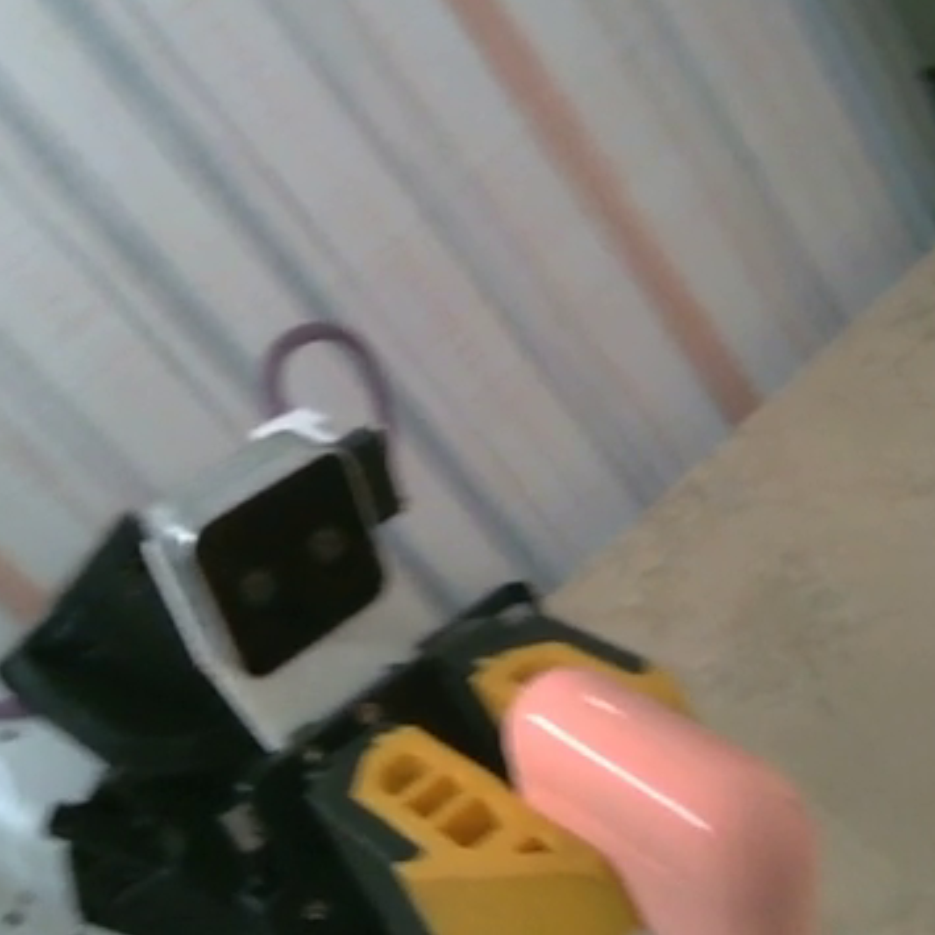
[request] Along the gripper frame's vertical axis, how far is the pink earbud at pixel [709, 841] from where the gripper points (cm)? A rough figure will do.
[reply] down by 5 cm
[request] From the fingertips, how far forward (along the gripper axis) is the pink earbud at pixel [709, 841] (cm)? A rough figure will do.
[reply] approx. 5 cm
